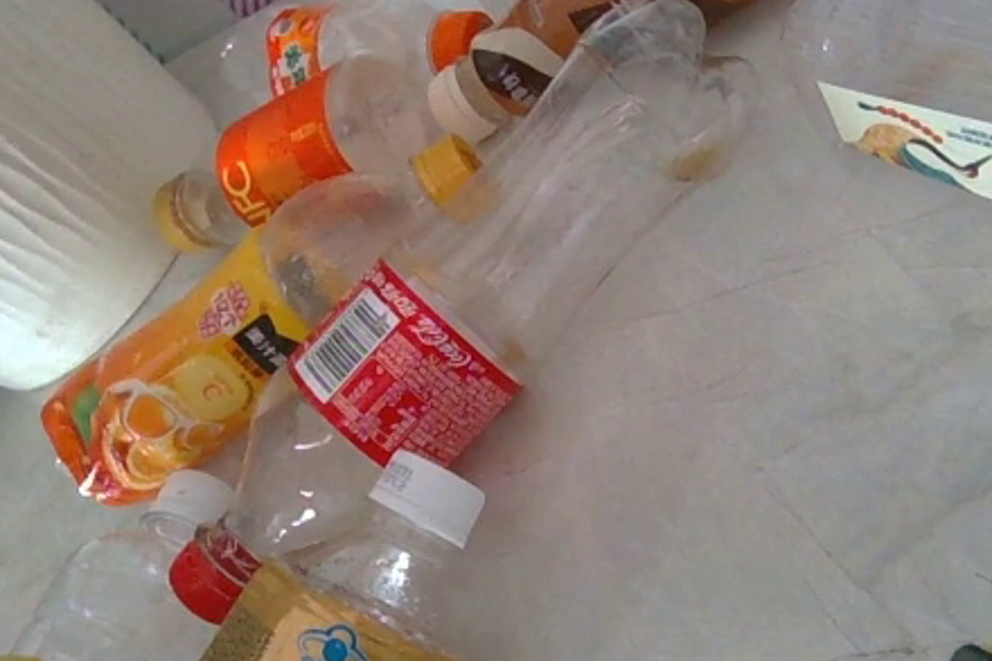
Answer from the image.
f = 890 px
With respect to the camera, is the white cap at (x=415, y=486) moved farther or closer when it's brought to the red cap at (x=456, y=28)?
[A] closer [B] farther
[B] farther
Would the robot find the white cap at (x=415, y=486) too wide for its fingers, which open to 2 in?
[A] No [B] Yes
[A] No
